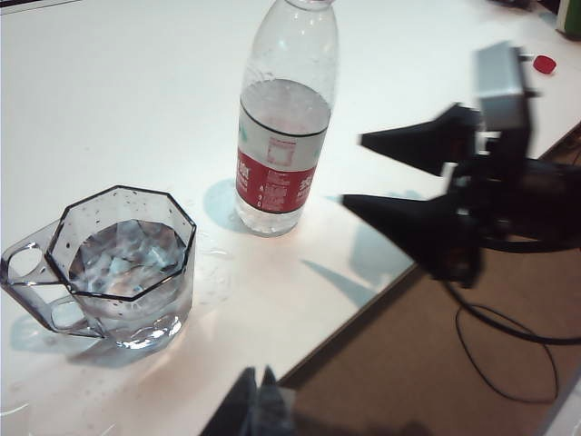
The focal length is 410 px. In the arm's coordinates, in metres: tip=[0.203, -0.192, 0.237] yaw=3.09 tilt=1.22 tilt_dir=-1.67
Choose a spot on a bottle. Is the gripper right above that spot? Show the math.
Bottle: pixel (287, 95)
Spot straight below the gripper: below the picture
Gap right in the picture ≈ 0.007 m
Gap up in the picture ≈ 0.203 m
Picture right, in the arm's axes = (cos(yaw), sin(yaw)) = (cos(3.09), sin(3.09)) = (-0.999, 0.052)
Picture up, in the arm's axes = (-sin(yaw), cos(yaw)) = (-0.052, -0.999)
Move = gap right × picture right + gap up × picture up = 0.007 × (-0.999, 0.052) + 0.203 × (-0.052, -0.999) = (-0.018, -0.202) m
Target = tip + move = (0.203, -0.192) + (-0.018, -0.202) = (0.185, -0.394) m
Distance to move = √((-0.018)² + (-0.202)²) = 0.203 m
Lined up (within 0.02 m)? 0.203 ≥ 0.02, so no
